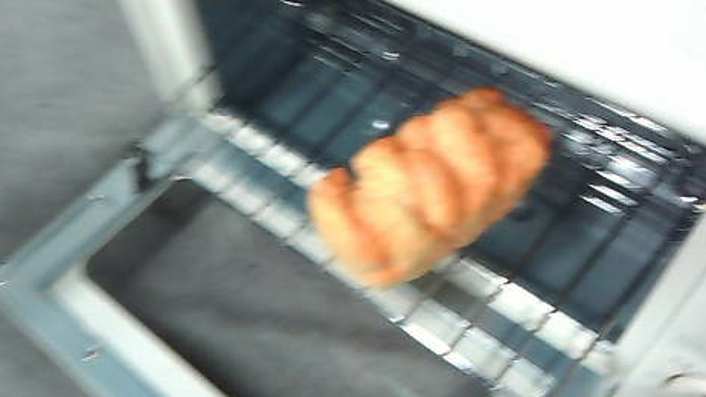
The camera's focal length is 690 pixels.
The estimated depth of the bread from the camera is 0.286 m.
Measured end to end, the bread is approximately 0.104 m.
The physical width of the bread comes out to 0.060 m.
